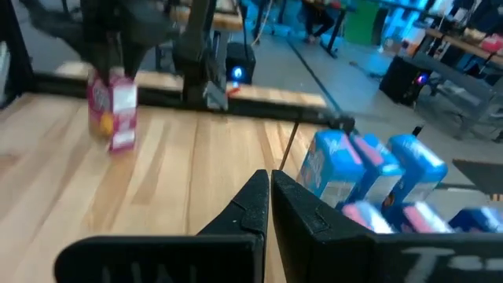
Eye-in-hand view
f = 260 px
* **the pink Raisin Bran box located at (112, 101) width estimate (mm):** 77
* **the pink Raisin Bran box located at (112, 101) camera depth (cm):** 37.7
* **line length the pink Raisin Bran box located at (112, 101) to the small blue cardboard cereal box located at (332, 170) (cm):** 32.3
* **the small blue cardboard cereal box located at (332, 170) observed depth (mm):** 290
